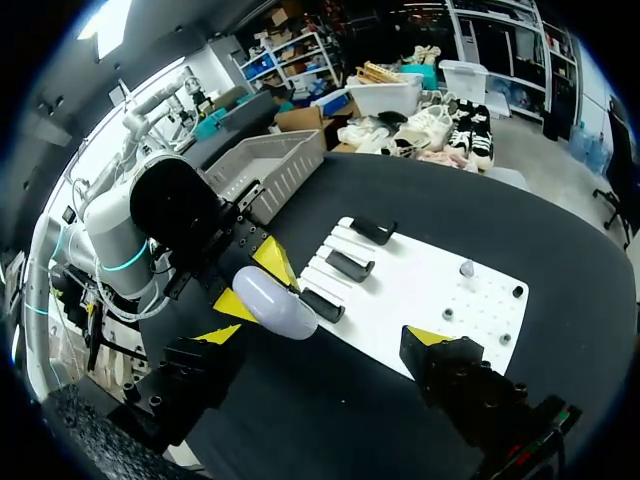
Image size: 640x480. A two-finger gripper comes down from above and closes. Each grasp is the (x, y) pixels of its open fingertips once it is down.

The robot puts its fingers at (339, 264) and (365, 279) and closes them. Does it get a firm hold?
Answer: No

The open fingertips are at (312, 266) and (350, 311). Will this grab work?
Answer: No

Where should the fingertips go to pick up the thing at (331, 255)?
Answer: [[343, 285], [360, 258]]

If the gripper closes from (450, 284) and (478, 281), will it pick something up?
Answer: Yes

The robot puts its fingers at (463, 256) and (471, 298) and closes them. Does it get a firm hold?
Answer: Yes

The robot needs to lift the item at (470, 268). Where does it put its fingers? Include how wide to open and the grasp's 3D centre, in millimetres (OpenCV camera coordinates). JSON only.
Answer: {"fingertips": [[450, 279], [476, 274]], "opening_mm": 35, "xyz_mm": [163, 30, 207]}

